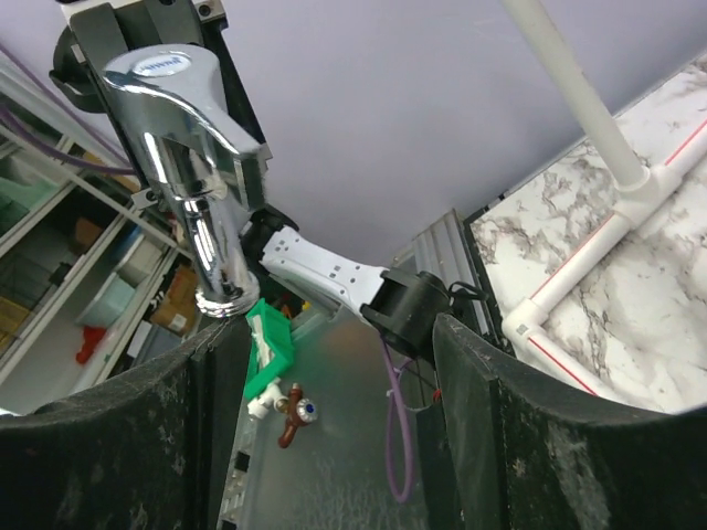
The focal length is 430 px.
With respect to the fingers, the faucet located at (x=189, y=165) is located on the left.
